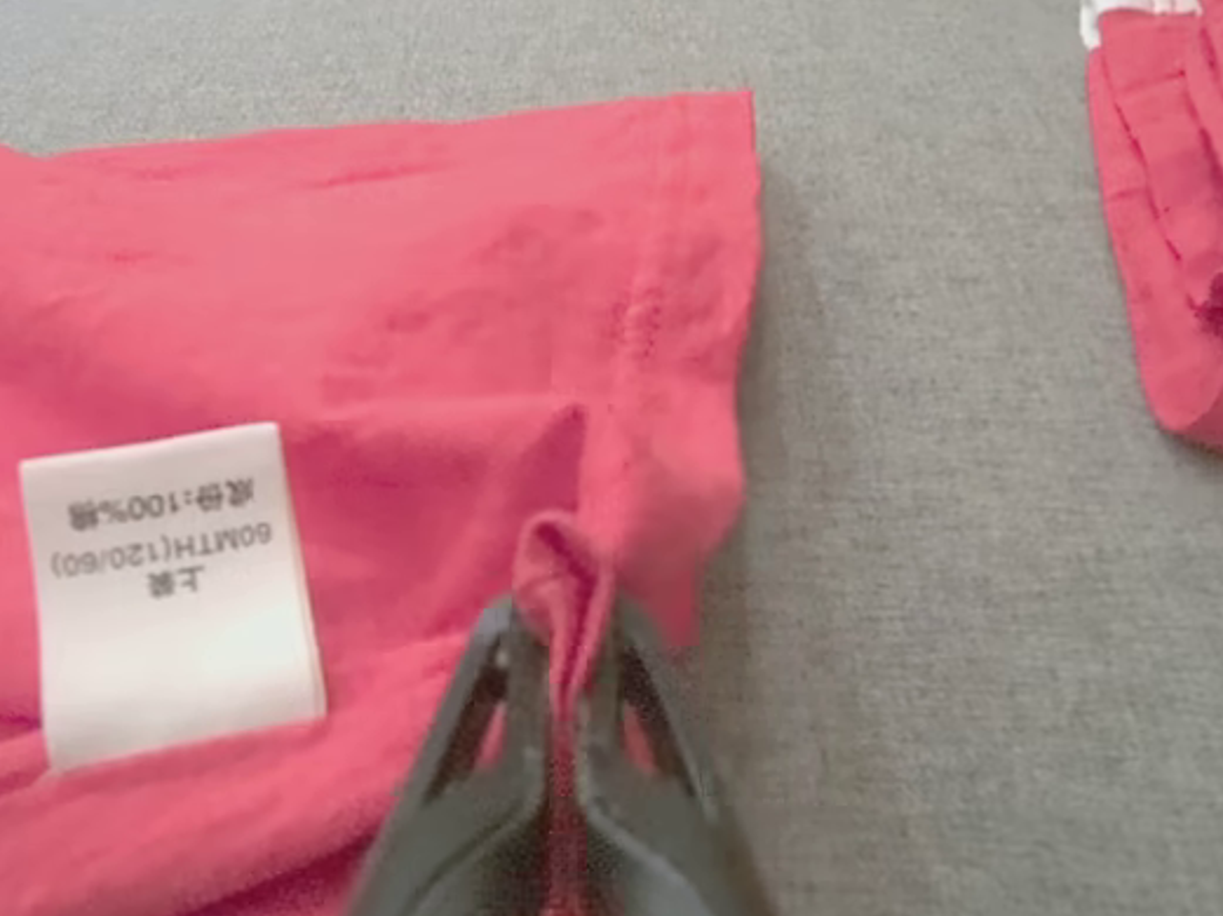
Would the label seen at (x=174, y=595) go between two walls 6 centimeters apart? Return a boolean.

true

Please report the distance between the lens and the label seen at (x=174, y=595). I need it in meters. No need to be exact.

The depth is 0.11 meters.

